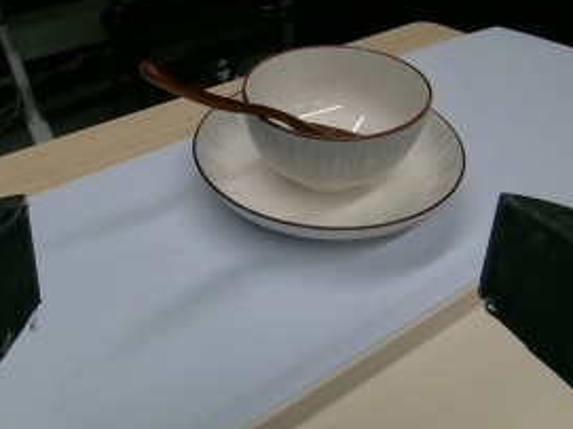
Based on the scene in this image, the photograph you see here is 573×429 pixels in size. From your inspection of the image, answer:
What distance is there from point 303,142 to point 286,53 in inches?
3.90

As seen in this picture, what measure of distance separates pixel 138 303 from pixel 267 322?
73mm

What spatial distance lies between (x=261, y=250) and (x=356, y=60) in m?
0.152

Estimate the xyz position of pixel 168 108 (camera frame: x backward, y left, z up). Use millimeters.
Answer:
(-451, 120, 107)

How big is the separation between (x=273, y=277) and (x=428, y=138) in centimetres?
15.8

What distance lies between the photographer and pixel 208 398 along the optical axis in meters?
0.215

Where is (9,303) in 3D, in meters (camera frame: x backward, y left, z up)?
(-0.077, 0.050, -0.016)

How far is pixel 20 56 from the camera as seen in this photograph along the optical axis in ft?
4.447

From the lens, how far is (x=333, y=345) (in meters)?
0.241

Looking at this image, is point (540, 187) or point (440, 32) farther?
point (440, 32)

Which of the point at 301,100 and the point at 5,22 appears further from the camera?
the point at 5,22

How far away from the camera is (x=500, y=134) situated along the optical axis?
0.392m

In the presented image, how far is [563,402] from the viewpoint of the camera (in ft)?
0.732

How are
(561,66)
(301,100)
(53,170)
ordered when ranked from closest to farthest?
(301,100) → (53,170) → (561,66)

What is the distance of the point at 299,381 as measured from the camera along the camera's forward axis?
22.4 cm

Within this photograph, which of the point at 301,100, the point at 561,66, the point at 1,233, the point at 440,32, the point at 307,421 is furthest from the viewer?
the point at 440,32

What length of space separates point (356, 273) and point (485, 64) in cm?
32.0

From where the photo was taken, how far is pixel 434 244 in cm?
29.7

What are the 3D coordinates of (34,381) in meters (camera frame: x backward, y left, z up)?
(-0.213, 0.124, -0.083)

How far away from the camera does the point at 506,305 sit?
0.095 metres

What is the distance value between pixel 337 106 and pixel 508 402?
0.677 ft

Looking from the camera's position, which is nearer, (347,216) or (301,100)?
(347,216)

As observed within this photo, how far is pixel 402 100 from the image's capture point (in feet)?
1.027
